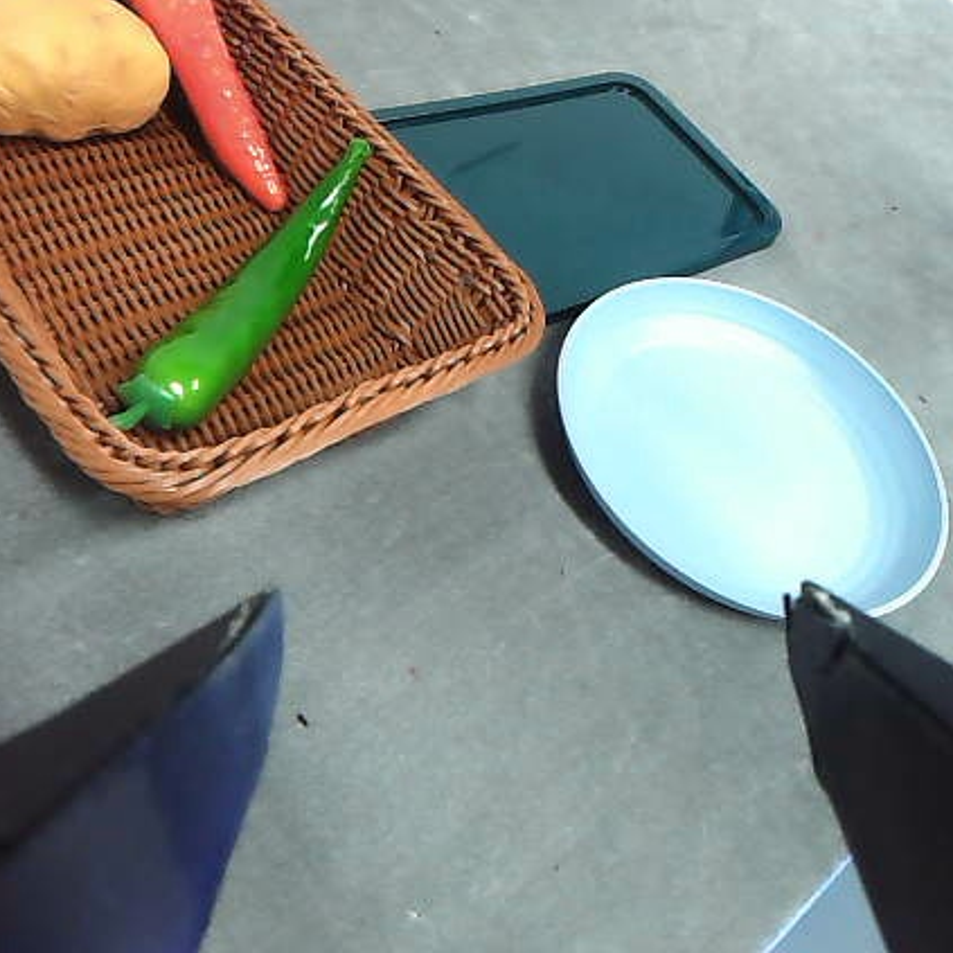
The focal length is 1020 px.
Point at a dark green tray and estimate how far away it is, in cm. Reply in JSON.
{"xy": [577, 174], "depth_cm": 59.6}
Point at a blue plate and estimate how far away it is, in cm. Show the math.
Location: (749, 440)
Opposite edges: (588, 306), (909, 597)
Size in the image = √((909 − 588)² + (597 − 306)²) = 433 px
True size ≈ 19.7 cm
Depth = focal length × true size ÷ size in the image = 1020 × 19.7 ÷ 433 = 46.4 cm
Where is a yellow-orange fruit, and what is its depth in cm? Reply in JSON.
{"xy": [50, 64], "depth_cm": 42.0}
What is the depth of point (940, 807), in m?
0.09
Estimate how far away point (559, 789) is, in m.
0.36
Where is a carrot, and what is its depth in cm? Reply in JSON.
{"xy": [197, 28], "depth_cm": 46.3}
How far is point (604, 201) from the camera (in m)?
0.59
